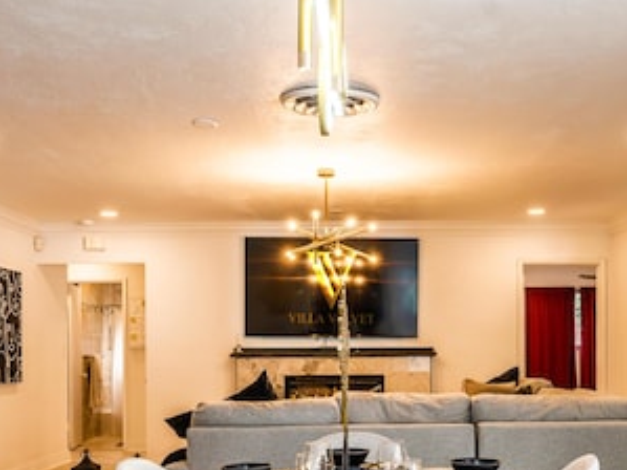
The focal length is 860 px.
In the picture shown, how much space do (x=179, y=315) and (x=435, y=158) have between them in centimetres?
406

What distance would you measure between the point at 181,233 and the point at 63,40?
550cm

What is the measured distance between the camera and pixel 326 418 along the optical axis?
490cm

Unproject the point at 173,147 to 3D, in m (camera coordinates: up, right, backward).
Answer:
(0.53, -0.86, -5.35)

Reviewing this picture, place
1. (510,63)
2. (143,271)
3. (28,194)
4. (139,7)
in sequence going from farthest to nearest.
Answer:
(143,271) → (28,194) → (510,63) → (139,7)

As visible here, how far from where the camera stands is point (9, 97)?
13.9 ft

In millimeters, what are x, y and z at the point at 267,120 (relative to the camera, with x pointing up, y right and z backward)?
(615, -249, -4711)

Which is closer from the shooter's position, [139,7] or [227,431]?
[139,7]

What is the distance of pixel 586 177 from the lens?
21.0 feet

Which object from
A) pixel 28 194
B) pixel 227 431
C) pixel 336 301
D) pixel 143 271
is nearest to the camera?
pixel 227 431

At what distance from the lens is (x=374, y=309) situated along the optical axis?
351 inches

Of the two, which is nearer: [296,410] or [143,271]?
[296,410]

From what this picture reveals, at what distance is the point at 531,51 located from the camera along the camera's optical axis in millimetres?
3587

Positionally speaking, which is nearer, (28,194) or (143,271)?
(28,194)

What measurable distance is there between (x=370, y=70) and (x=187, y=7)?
3.20 ft

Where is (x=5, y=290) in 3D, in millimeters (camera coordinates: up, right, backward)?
(-497, -2713, -7579)

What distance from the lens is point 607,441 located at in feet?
16.2

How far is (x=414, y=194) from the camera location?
7.11 meters

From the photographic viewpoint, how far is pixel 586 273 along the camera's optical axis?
37.3 ft

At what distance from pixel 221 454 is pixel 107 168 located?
88.5 inches

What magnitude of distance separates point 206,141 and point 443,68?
6.11 ft

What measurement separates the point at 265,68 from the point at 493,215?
16.7 feet

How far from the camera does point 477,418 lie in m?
5.02
